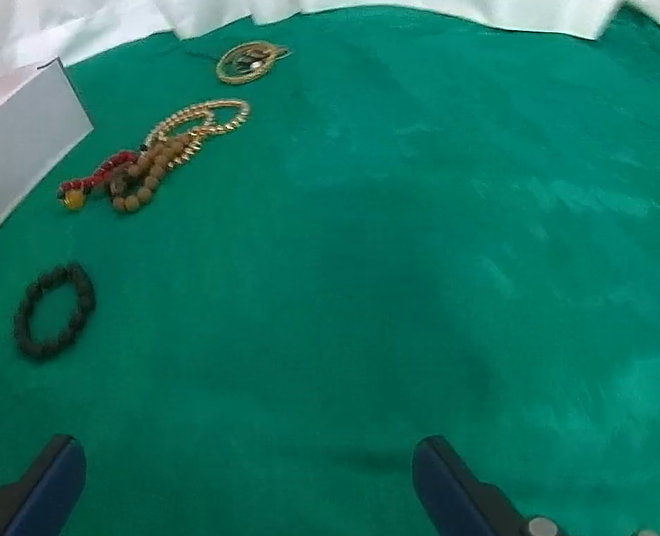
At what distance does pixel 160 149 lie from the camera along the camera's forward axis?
335mm

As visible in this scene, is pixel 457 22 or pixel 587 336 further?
pixel 457 22

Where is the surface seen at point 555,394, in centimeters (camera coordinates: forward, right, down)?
(18.1, 11.1, 5.7)

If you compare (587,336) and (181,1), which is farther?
(181,1)

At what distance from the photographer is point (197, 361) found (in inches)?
8.38

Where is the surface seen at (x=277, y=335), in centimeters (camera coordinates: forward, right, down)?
(21.8, -2.6, 3.5)

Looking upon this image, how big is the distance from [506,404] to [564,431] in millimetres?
33

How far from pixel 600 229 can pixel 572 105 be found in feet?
0.52

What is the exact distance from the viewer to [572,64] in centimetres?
38.4

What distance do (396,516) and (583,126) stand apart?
0.33 m

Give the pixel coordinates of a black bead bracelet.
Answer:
(54,313)

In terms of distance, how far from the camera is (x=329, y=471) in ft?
0.56

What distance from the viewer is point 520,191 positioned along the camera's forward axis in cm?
26.6

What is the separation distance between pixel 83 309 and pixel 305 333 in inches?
5.72

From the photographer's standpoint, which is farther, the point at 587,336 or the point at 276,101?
the point at 276,101

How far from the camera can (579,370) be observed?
0.612 feet

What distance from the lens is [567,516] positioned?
145 mm

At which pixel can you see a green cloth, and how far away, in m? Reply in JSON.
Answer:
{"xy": [429, 285], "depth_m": 0.228}

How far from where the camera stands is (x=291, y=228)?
26.7cm
